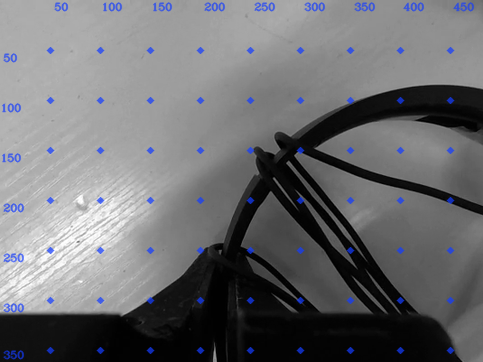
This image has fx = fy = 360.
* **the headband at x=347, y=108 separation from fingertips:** 7.7cm.
